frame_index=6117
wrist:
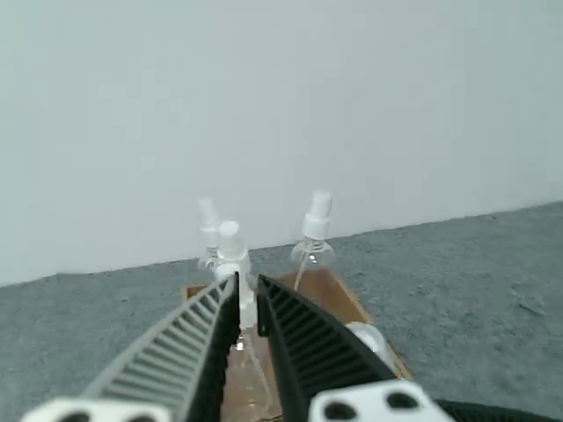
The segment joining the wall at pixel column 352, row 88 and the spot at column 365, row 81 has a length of 2.0 cm.
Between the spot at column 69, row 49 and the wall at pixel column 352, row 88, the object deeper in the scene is the wall at pixel column 352, row 88.
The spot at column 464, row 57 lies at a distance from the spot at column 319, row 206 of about 36.9 cm.
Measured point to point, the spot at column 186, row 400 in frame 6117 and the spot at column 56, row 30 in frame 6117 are 42.8 cm apart.
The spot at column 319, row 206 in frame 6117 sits 34.3 cm from the camera.
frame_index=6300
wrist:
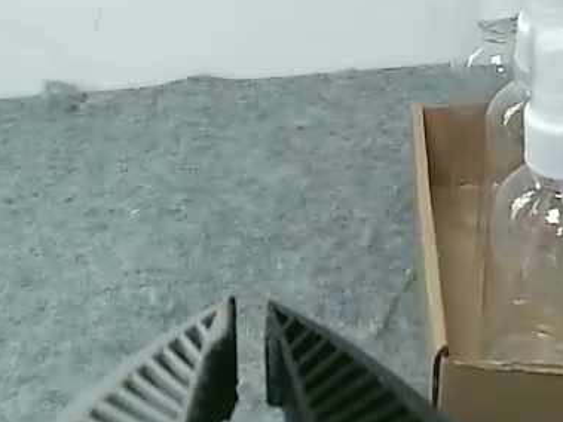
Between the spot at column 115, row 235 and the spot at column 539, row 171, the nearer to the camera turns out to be the spot at column 539, row 171.
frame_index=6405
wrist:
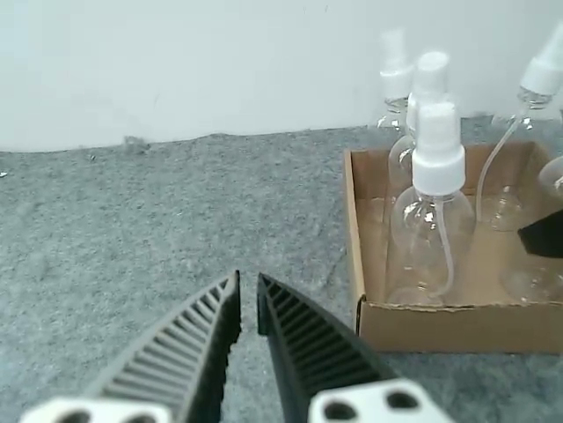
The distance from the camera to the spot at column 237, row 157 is 43.9 cm.
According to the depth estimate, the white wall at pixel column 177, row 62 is 43.1 cm from the camera.
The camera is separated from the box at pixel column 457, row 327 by 21.8 cm.
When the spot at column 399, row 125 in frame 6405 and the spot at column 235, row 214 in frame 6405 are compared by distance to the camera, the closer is the spot at column 399, row 125 in frame 6405.
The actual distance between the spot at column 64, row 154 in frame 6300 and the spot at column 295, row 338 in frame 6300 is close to 35.3 cm.
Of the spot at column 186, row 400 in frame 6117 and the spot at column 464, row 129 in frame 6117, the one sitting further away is the spot at column 464, row 129 in frame 6117.
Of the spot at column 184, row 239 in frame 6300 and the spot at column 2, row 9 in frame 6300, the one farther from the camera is the spot at column 2, row 9 in frame 6300.
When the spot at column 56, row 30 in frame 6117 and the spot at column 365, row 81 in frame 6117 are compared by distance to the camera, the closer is the spot at column 56, row 30 in frame 6117.
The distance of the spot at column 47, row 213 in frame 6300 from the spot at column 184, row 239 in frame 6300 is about 8.9 cm.
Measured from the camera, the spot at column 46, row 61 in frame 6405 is 43.5 cm away.
